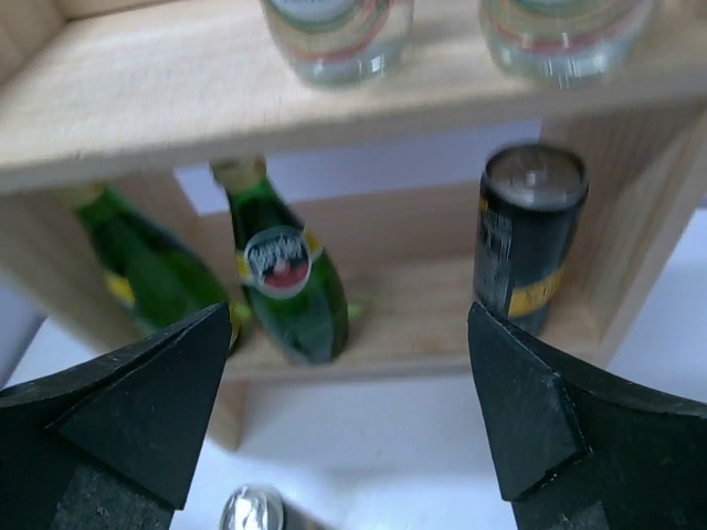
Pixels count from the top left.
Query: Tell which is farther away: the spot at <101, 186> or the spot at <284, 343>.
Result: The spot at <284, 343>.
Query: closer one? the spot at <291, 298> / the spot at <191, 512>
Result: The spot at <291, 298>.
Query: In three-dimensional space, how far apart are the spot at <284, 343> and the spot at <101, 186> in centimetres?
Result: Around 15.8 cm.
